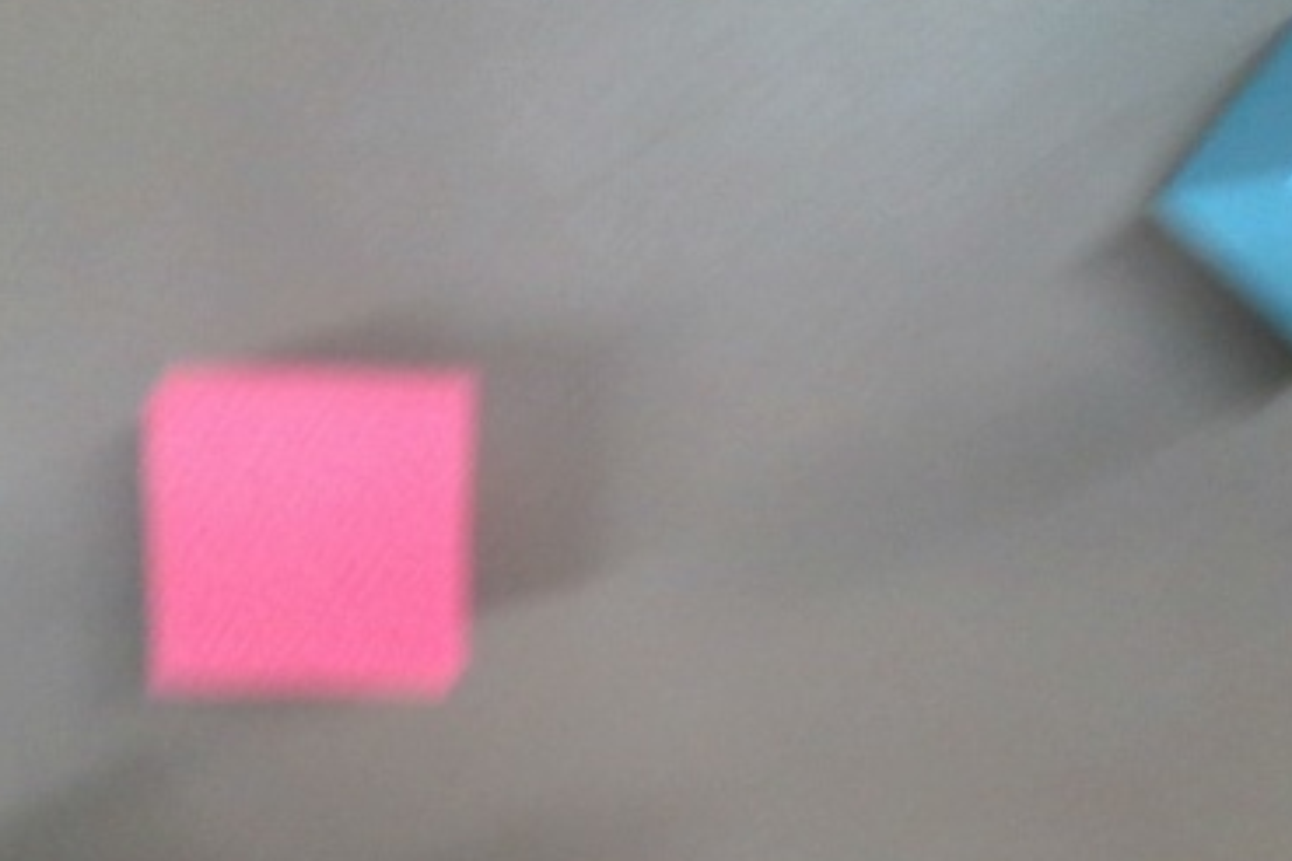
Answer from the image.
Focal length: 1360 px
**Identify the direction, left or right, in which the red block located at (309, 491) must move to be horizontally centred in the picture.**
right

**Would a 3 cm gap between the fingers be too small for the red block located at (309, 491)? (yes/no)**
yes

